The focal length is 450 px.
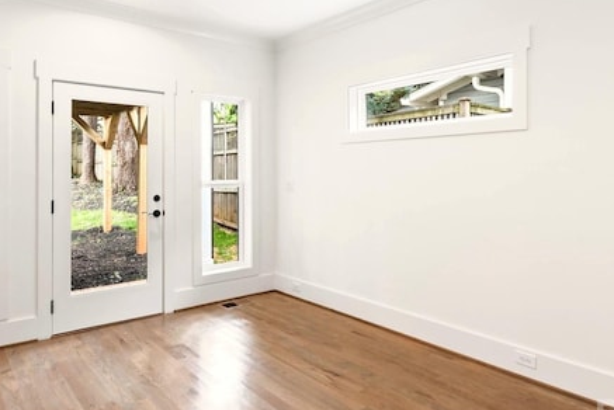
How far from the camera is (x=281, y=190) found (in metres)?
5.13

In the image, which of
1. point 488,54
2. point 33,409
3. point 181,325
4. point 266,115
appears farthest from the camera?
point 266,115

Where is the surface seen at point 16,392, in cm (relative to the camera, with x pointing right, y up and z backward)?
(-180, -116, -276)

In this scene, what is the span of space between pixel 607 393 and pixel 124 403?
2826 mm

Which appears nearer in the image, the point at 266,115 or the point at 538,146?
the point at 538,146

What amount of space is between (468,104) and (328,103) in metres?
1.49

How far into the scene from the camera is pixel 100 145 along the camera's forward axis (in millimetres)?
3901

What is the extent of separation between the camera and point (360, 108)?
167 inches

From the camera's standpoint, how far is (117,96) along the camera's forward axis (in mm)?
3913

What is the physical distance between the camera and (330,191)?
4.51m

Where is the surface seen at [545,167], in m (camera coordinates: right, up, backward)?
(1.55, 0.25, -2.95)

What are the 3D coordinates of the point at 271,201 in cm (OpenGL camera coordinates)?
(-41, 5, -517)

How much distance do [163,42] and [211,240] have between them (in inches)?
82.6

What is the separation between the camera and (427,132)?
141 inches

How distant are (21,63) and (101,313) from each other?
7.22 ft

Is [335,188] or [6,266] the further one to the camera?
[335,188]

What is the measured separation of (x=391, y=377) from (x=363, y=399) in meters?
0.39

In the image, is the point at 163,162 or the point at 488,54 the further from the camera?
the point at 163,162

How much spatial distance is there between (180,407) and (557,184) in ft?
8.79

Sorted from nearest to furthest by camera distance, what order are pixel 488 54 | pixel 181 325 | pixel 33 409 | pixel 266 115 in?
pixel 33 409 → pixel 488 54 → pixel 181 325 → pixel 266 115

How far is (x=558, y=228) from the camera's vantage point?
9.55ft

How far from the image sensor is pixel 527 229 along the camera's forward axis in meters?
3.06

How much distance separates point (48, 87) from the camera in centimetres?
357
